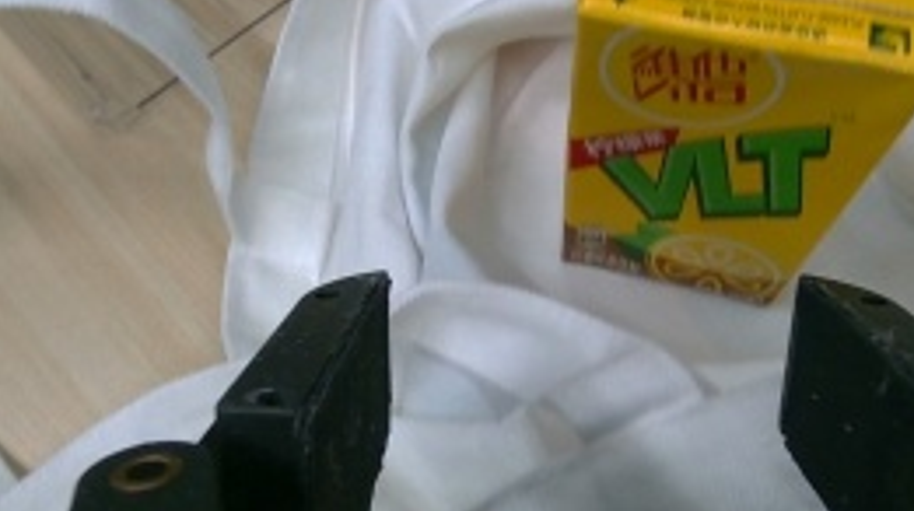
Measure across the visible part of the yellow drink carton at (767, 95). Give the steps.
True span ≈ 6.2 cm
Edge pixels: (575, 63), (910, 119)
Span in the image = √((910 − 575)² + (119 − 63)²) = 340 px
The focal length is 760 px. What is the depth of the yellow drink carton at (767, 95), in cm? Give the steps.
Distance from the camera = focal length × true span ÷ span in the image = 760 × 6.2 ÷ 340 = 13.9 cm
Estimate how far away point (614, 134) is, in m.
0.165
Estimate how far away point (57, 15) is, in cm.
28.0
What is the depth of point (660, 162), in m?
0.171
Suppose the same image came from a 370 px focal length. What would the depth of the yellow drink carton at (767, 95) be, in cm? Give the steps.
Distance from the camera = focal length × true span ÷ span in the image = 370 × 6.2 ÷ 340 = 6.7 cm
